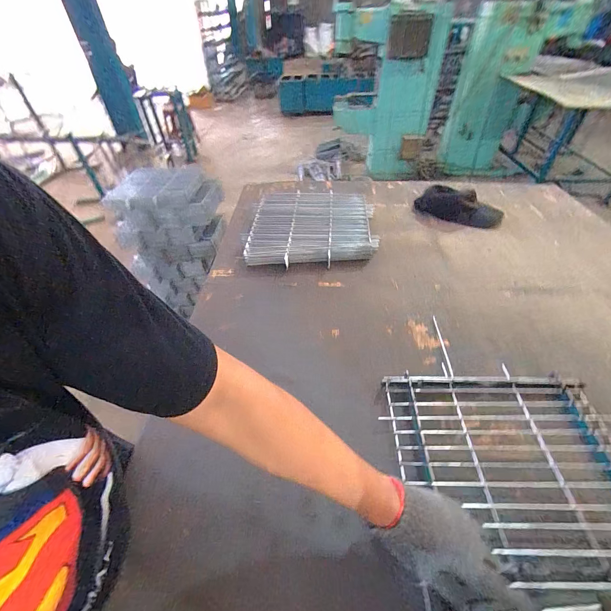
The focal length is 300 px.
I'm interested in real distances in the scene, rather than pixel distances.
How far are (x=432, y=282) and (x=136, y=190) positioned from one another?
124.5 cm

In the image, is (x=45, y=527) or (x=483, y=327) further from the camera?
(x=483, y=327)

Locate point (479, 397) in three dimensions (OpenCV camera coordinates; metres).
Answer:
(0.312, 0.166, 0.534)

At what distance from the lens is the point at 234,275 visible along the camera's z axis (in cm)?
81.1

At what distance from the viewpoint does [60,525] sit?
0.711 ft

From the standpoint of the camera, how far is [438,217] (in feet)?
3.15

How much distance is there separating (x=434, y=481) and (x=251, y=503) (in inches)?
10.86

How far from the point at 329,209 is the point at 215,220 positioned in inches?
24.84

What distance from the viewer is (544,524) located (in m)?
0.41

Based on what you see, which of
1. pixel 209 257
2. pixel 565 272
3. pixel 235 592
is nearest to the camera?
pixel 235 592

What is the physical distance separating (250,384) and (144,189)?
1294 mm

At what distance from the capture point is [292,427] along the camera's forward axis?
321 millimetres

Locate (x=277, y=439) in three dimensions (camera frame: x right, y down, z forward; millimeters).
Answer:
(-29, 144, 318)

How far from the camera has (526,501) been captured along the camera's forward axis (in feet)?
1.40

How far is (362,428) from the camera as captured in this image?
0.51 metres

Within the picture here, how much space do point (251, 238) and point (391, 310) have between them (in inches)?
17.79

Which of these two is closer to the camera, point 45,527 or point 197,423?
point 45,527

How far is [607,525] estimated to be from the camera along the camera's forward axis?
0.40 metres

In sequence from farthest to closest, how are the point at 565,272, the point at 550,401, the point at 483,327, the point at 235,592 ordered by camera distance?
the point at 565,272
the point at 483,327
the point at 550,401
the point at 235,592

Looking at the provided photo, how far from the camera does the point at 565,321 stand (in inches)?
25.99

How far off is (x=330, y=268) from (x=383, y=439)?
18.64 inches

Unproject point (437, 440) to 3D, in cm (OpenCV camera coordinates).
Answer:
(21.6, 22.0, 48.7)

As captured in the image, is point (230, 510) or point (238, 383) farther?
point (230, 510)
